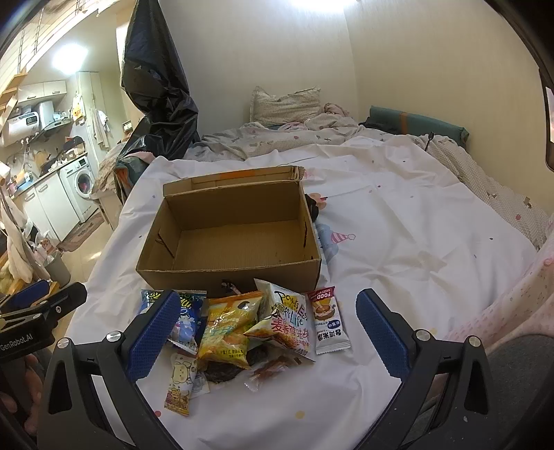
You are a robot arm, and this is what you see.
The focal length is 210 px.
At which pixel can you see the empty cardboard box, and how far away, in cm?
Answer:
229,239, 44.5 cm
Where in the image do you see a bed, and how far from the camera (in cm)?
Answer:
416,242, 33.2 cm
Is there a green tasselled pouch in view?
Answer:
nope
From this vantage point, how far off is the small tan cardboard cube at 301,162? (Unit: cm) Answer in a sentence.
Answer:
The camera can't see the small tan cardboard cube from here.
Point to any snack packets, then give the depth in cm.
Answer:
252,332, 21.5 cm
